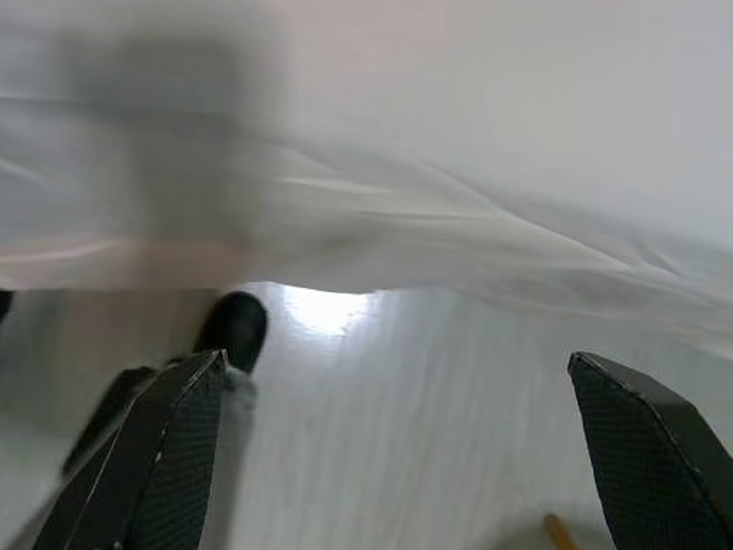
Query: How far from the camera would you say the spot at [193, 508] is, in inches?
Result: 3.4 inches
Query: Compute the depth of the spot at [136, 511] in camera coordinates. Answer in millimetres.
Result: 67 millimetres
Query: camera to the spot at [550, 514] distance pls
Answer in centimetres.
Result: 76.7 centimetres
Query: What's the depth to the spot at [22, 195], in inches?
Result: 9.6 inches
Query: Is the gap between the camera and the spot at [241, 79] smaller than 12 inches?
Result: Yes
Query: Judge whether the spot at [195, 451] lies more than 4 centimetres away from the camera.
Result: Yes
